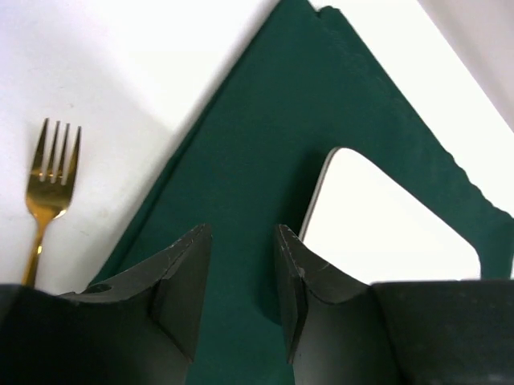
With respect to the fingers, the gold fork at (52,172) is located on the left.
The range from the camera to the gold fork at (52,172) is 18.6 centimetres.
